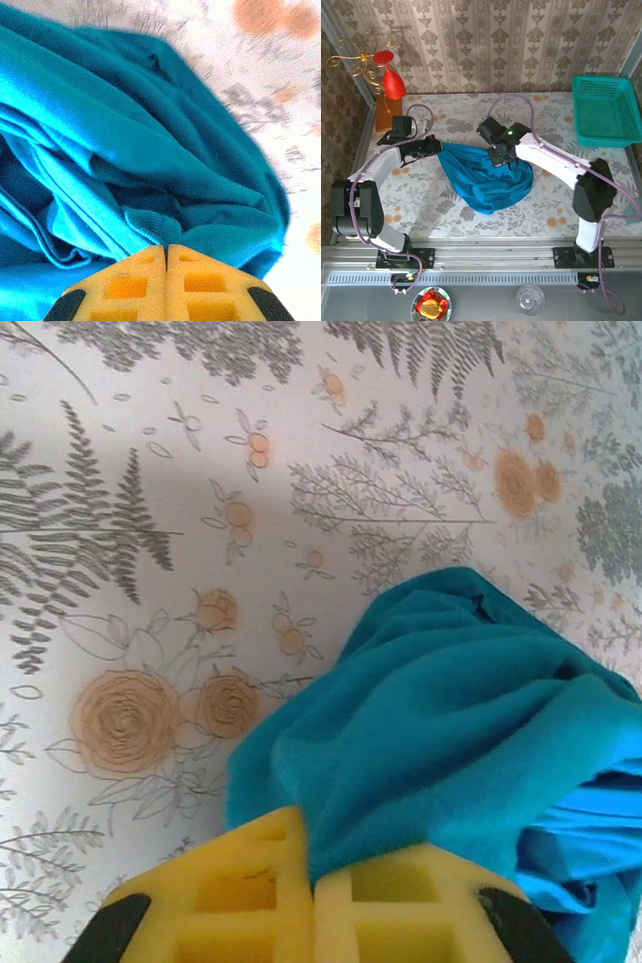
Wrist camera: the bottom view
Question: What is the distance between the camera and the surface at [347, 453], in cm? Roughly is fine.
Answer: 27cm

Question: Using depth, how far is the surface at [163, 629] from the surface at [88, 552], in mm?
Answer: 39mm

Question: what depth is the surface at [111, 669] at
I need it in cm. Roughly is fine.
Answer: 19cm

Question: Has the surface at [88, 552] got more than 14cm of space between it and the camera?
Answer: yes

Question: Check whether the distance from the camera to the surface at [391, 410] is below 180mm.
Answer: no

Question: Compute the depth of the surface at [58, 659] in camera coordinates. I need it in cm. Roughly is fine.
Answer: 18cm

